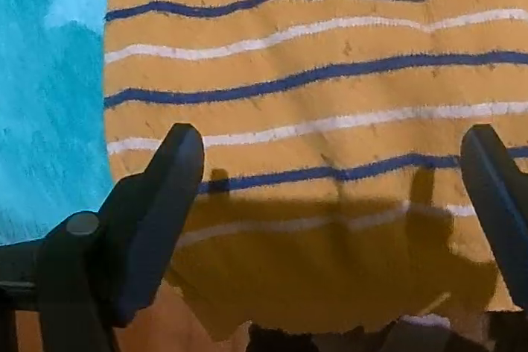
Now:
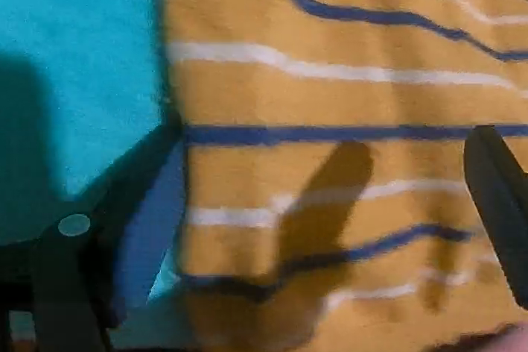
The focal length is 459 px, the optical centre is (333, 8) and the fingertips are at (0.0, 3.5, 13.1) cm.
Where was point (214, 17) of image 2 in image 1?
[120, 36]
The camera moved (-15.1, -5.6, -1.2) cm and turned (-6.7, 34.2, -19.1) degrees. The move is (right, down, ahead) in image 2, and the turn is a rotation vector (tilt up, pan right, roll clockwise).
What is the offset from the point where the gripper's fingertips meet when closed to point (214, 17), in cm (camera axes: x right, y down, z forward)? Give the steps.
Same point in image 1: (120, 36)
Lens distortion: large, but it has little effect on this depth
Without the rotation = (120, 36) rotated by (6.7, -34.2, 19.1) degrees = (-416, -216)
Parallax in x = -416 - 214 = -630 px
Pixels from centre = -416 - 333 = -749 px
Depth = (focal length * move right - pixels from centre * move ahead) / parallax = (459 * (-15.1) - (-749) * (-1.2)) / (-630) = (-6930.9 - 898.8) / (-630) = -7829.7 / (-630) = 12.4 cm
Right of the camera = (x - centre x) * depth / focal length = (214 - 333) * 12.4 / 459 = -3.2 cm
Down from the camera = (y - centre y) * depth / focal length = (17 - 8) * 12.4 / 459 = 0.2 cm
From the fingertips = (right, down, depth) - fingertips = (-3.2, 0.2, 12.4) - (0.0, 3.5, 13.1) = (-3.2, -3.3, -0.7) cm
If I closed now, would that point be between the fingertips? no
